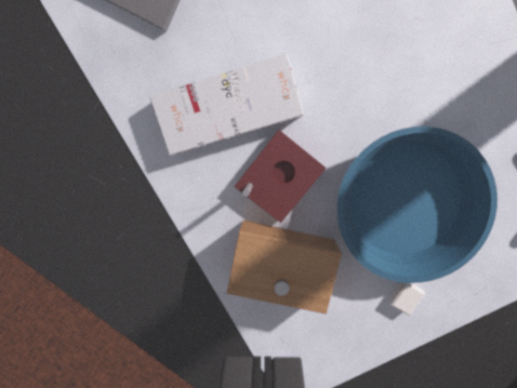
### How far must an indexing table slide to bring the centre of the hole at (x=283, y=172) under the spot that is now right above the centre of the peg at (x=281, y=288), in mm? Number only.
88

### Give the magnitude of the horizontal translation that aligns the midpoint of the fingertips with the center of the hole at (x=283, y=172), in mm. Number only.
30

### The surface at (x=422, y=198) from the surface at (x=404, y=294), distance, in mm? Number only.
85

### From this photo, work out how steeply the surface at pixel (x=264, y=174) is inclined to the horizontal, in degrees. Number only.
0

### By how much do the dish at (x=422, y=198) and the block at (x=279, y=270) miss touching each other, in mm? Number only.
6

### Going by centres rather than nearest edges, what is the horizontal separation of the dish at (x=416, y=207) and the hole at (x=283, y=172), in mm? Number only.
108

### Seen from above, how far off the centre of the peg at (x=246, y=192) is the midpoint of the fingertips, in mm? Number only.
25

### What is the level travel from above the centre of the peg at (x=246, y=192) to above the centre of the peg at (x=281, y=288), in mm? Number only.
80

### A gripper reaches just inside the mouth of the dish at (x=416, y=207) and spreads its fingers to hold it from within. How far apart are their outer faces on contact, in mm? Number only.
116

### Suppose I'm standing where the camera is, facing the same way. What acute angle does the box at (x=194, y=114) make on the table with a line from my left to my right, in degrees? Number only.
17

